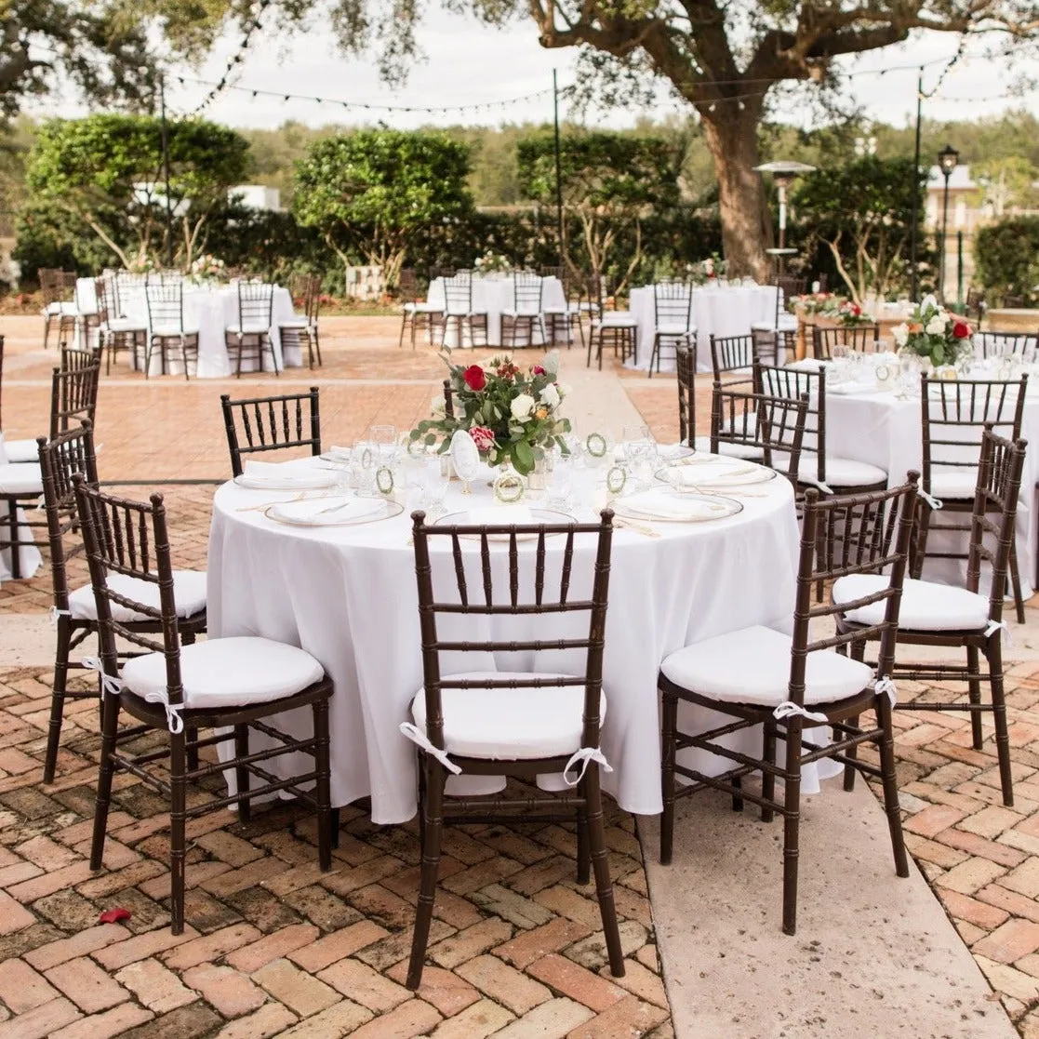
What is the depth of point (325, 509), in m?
3.615
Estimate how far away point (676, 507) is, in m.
3.580
